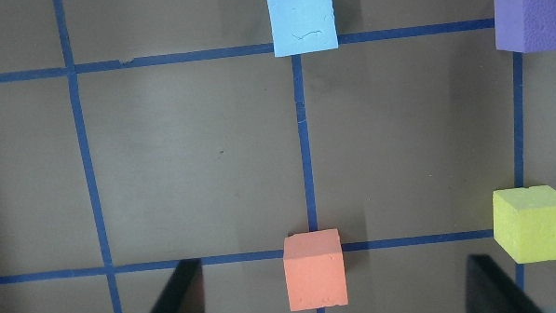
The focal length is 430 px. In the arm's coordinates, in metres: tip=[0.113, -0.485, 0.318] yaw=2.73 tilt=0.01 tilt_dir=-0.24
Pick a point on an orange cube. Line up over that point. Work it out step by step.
Orange cube: pixel (313, 257)
Where the gripper would land: (314, 129)
Error right in the picture ≈ -0.005 m
Error up in the picture ≈ -0.124 m
Picture right, in the arm's axes = (cos(yaw), sin(yaw)) = (cos(2.73), sin(2.73)) = (-0.916, 0.400)
Picture up, in the arm's axes = (-sin(yaw), cos(yaw)) = (-0.400, -0.916)
Move = error right × picture right + error up × picture up = -0.005 × (-0.916, 0.400) + (-0.124) × (-0.400, -0.916) = (0.054, 0.112) m
New position = tip + move = (0.113, -0.485) + (0.054, 0.112) = (0.167, -0.373) m
Length of the move = √(0.054² + 0.112²) = 0.124 m
Lined up before the move (within 0.02 m)? 0.124 ≥ 0.02, so no
